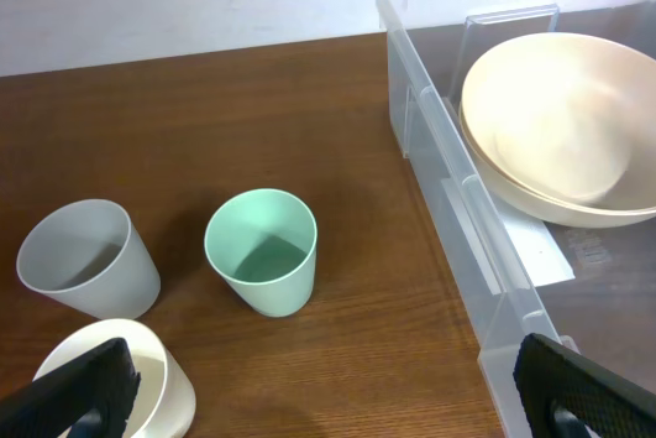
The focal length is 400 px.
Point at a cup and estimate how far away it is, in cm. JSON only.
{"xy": [85, 265], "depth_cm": 32.8}
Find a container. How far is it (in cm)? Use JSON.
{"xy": [634, 313], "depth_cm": 30.6}
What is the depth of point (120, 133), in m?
0.470
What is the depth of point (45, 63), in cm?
54.8
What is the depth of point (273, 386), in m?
0.294
